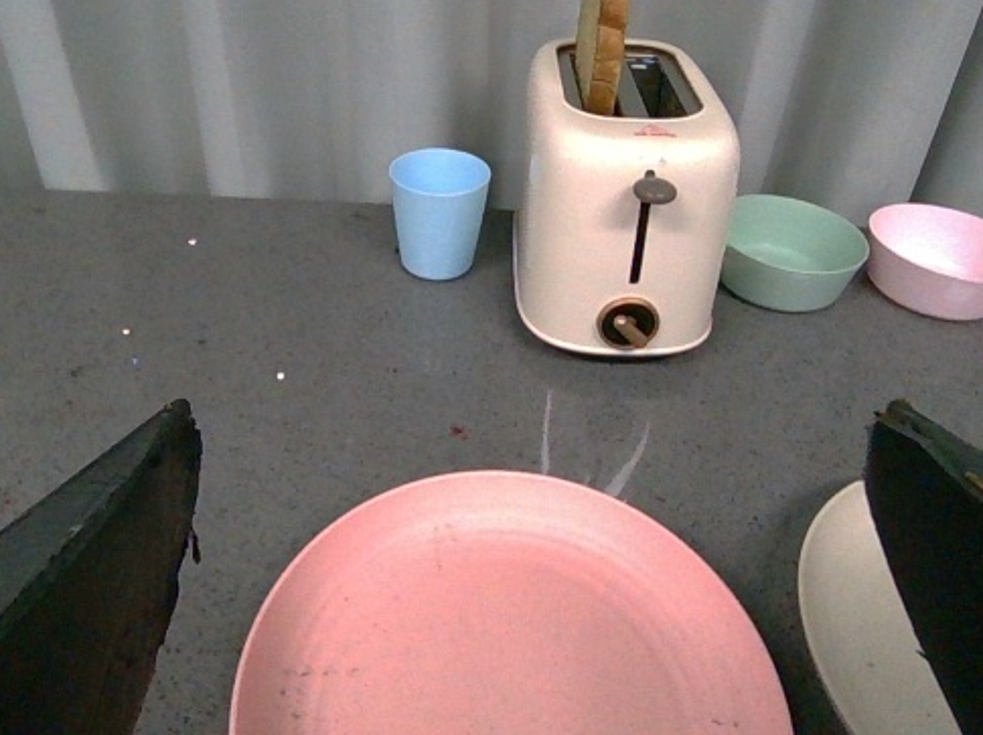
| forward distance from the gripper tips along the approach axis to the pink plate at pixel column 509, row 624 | 171 mm |
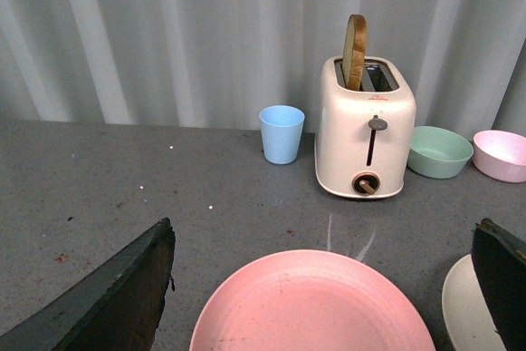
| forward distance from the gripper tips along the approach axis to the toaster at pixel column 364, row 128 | 360 mm |
